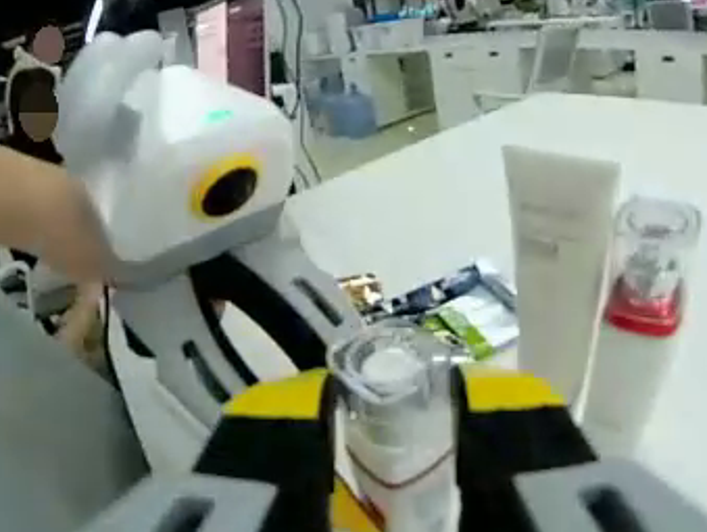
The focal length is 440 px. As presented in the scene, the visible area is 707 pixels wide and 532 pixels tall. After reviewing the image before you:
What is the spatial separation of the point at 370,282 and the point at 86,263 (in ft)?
1.034

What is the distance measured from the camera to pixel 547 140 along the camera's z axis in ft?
2.386

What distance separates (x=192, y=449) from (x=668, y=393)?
347mm

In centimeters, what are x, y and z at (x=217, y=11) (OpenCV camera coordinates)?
(-29.3, -50.3, 75.5)

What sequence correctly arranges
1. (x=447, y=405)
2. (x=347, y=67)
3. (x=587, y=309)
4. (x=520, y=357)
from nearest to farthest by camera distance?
(x=447, y=405), (x=587, y=309), (x=520, y=357), (x=347, y=67)

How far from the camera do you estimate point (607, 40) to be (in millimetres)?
2032

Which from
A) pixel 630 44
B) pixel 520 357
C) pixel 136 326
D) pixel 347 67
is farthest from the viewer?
pixel 347 67

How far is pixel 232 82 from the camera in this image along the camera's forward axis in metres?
0.779

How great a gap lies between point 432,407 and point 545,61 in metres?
2.008

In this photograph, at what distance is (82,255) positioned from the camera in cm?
17.9

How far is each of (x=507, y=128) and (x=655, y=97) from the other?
164.2 cm

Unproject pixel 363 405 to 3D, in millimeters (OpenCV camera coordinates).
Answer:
(2, 37, 110)

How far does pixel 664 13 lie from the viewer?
8.417 feet

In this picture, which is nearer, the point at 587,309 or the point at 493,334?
the point at 587,309

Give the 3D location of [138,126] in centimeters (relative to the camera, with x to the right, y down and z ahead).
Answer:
(-6.7, -3.9, 11.8)

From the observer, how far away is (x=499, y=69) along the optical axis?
7.759 feet

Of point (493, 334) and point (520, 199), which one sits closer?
point (520, 199)

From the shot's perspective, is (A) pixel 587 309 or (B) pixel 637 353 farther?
(A) pixel 587 309

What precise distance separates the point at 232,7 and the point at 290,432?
2.756 ft

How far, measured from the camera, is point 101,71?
0.113m

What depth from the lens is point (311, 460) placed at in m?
0.075

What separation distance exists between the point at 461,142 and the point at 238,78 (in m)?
0.453

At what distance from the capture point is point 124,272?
139mm
